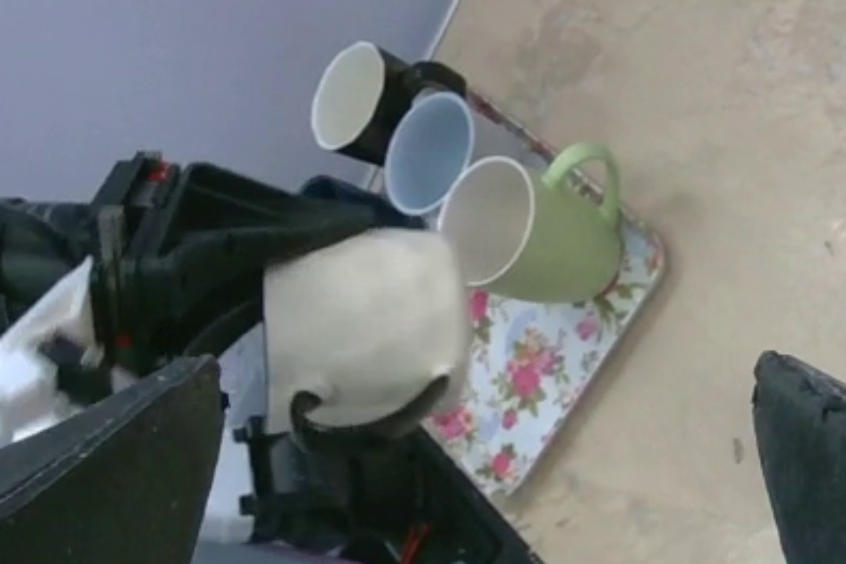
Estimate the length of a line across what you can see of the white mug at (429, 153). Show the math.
Real size: about 8.7 cm
Edge pixels: (384, 178), (492, 121)
Size in the image = sqrt((492 - 384)^2 + (178 - 121)^2) = 122 px
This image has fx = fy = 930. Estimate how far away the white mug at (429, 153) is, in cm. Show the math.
Distance from the camera = focal length * real size / size in the image = 930 * 8.7 / 122 = 66.3 cm
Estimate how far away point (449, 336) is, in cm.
37.4
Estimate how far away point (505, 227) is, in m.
0.583
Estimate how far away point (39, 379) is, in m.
0.259
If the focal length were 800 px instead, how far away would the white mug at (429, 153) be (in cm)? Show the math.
Distance from the camera = focal length * real size / size in the image = 800 * 8.7 / 122 = 57.0 cm
